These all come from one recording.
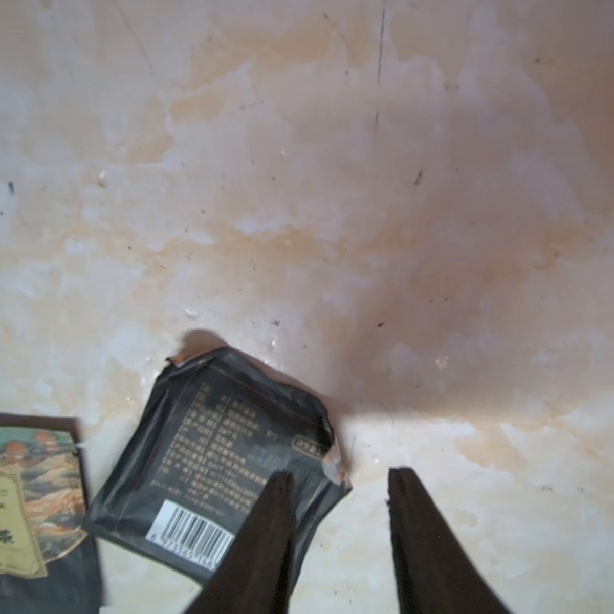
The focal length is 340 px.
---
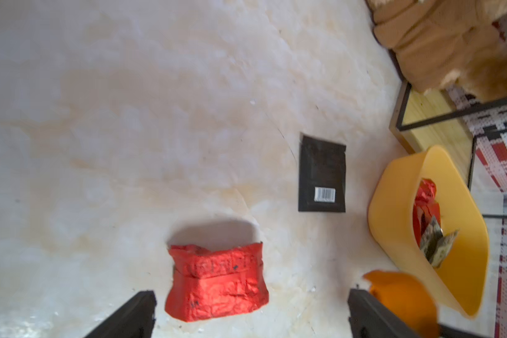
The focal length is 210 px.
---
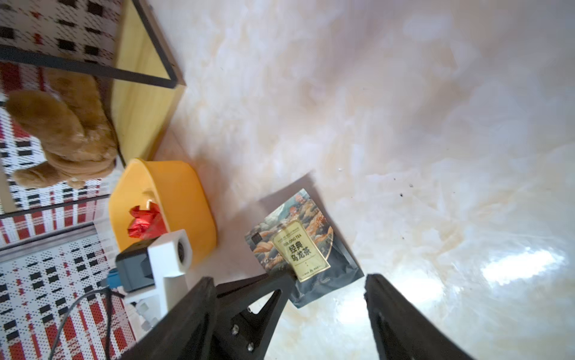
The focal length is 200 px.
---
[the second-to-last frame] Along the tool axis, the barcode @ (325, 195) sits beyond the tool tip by 6.8 in.
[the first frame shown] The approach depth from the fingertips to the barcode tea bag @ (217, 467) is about 0.9 in.
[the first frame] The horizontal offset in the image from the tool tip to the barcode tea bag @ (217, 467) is 1.8 in left.
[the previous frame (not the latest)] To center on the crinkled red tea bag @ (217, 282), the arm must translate left.
